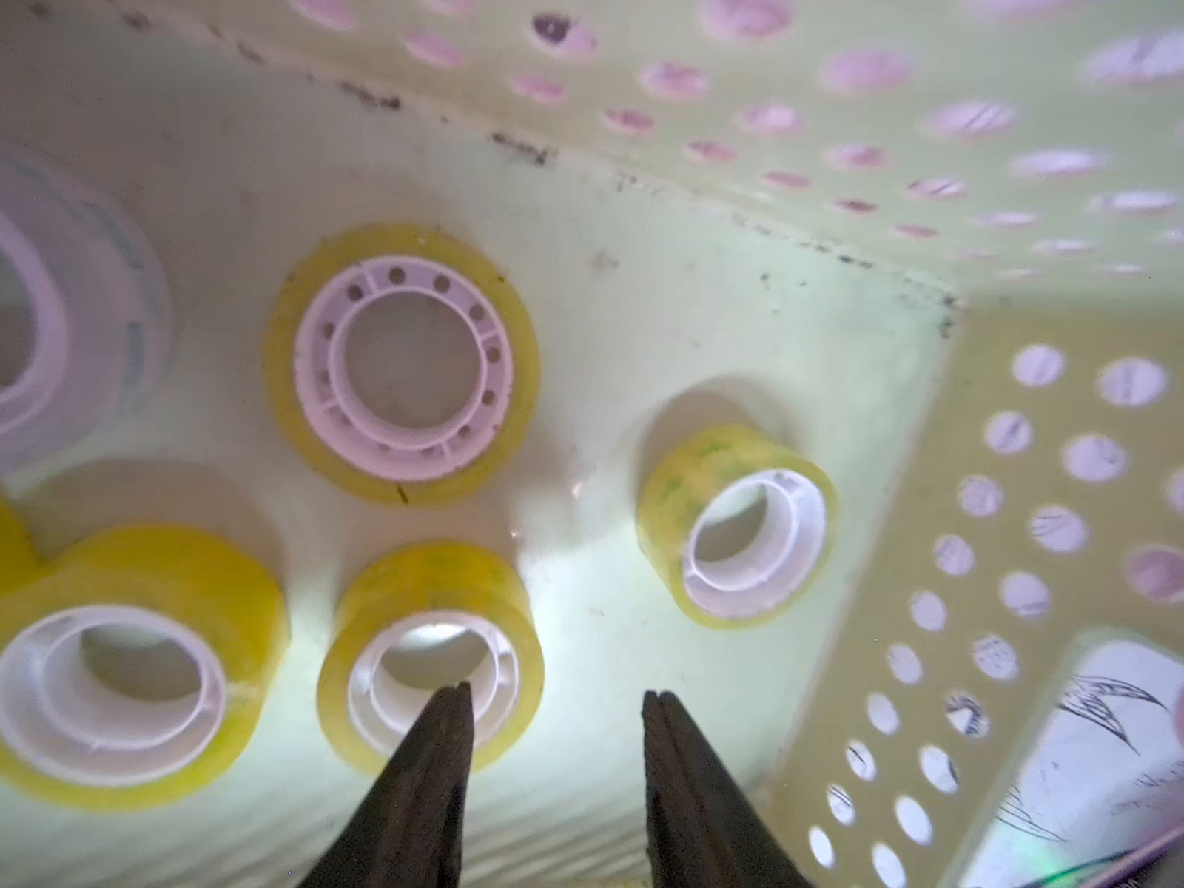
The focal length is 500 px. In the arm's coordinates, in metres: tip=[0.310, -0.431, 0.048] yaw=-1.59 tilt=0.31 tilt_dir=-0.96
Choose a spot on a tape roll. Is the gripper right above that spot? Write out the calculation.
Tape roll: pixel (727, 467)
Where the gripper would land: (546, 657)
Gap right in the picture ≈ 0.041 m
Gap up in the picture ≈ 0.039 m
Picture right, in the arm's axes = (cos(yaw), sin(yaw)) = (cos(-1.59), sin(-1.59)) = (-0.019, -1.000)
Picture up, in the arm's axes = (-sin(yaw), cos(yaw)) = (1.000, -0.019)
Move = gap right × picture right + gap up × picture up = 0.041 × (-0.019, -1.000) + 0.039 × (1.000, -0.019) = (0.038, -0.042) m
New position = tip + move = (0.310, -0.431) + (0.038, -0.042) = (0.348, -0.473) m
Distance to move = √(0.038² + (-0.042)²) = 0.057 m
Lined up (within 0.02 m)? 0.057 ≥ 0.02, so no
